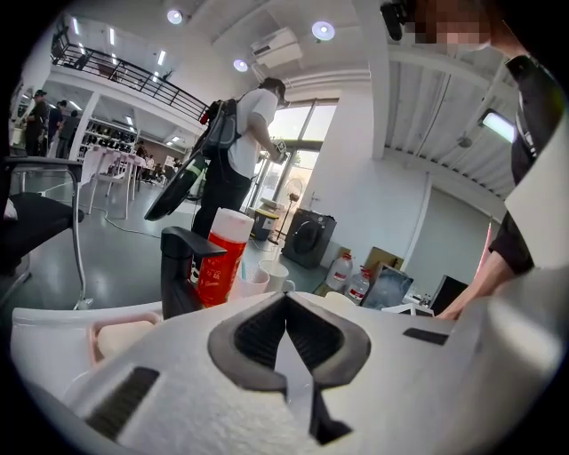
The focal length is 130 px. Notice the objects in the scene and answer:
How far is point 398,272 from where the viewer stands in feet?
5.094

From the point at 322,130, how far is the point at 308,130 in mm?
454

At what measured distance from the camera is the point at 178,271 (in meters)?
0.132

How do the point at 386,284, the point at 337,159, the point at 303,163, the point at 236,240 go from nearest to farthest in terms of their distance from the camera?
the point at 236,240 → the point at 386,284 → the point at 337,159 → the point at 303,163

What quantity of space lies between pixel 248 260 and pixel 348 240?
187.0cm

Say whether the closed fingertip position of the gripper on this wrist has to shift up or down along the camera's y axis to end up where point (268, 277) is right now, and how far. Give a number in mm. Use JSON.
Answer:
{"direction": "down", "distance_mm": 65}

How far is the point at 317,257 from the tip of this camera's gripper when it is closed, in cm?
219.1

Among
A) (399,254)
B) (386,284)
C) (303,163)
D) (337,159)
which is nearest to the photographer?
(386,284)

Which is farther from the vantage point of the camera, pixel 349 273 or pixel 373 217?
pixel 373 217

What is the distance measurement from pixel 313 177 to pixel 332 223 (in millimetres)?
1329

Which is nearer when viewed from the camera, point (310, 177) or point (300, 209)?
point (300, 209)

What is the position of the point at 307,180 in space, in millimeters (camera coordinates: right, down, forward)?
(575, -1140, 3278)

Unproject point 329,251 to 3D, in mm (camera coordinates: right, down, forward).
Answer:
(882, 516, 2537)

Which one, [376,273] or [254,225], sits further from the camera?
[254,225]

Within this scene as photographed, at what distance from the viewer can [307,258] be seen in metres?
2.051

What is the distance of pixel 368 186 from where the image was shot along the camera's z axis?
2.301 metres

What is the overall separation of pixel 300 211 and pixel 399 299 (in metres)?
2.068

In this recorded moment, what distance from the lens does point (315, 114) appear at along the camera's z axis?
336.8 cm

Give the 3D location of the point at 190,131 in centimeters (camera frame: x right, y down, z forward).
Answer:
(-348.6, -350.0, 378.2)

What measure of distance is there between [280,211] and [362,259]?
1.998 meters

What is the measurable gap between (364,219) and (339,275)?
1.203m

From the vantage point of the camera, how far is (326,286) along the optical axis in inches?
70.60

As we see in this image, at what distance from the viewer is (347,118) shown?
2536 millimetres

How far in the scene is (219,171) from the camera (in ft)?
2.469

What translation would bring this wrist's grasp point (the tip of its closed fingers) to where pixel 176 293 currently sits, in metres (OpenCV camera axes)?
(-0.133, 0.026, 0.011)

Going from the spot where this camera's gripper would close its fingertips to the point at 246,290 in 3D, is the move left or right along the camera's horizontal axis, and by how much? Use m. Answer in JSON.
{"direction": "left", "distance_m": 0.082}

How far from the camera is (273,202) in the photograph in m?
3.000
